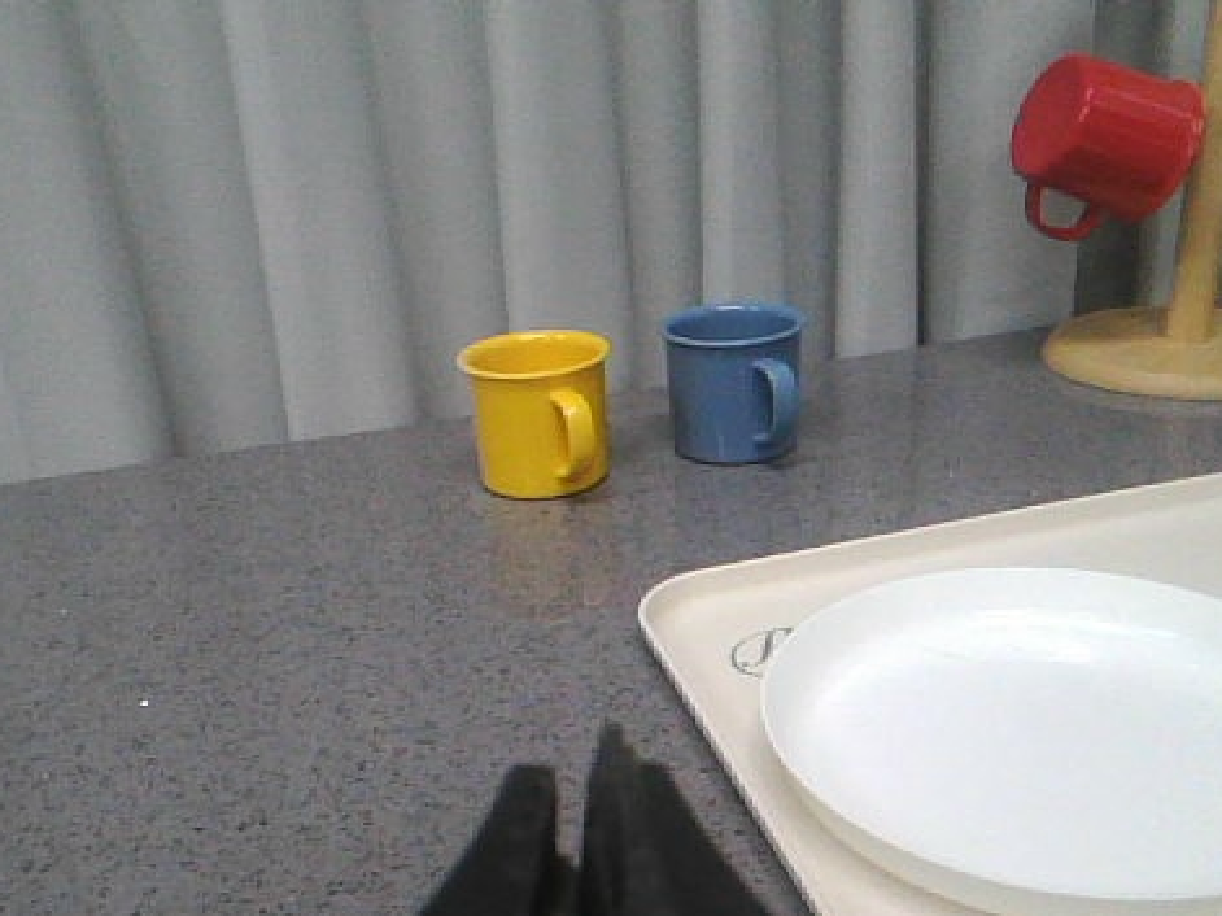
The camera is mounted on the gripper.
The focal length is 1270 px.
1. If the robot picked up the red cup at x=1106, y=131 and set it down at the white plate at x=1085, y=751, would the object move farther from the camera or closer to the camera?
closer
2. Answer down or up: on screen, which way is the red cup at x=1106, y=131 from the white plate at x=1085, y=751?
up
3. Would a robot that picked up the white plate at x=1085, y=751 and carried it to the wooden stand at x=1189, y=349 need to move it farther from the camera or closer to the camera?
farther
4. With the gripper fingers opening to 5 cm, is the red cup at x=1106, y=131 narrow enough to fit between them?
no
